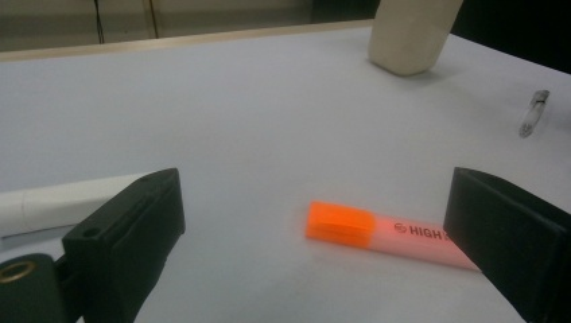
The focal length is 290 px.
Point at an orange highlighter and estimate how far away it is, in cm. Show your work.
Position in the image: (341, 225)
Opposite edges: (391, 253), (398, 218)
Apparent size = sqrt((398 - 391)^2 + (253 - 218)^2) = 36 px
Real size ≈ 2.2 cm
Depth = focal length * real size / apparent size = 290 * 2.2 / 36 = 17.7 cm
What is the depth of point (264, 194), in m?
0.212
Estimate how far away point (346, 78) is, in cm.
38.0
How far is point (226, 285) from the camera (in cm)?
15.8
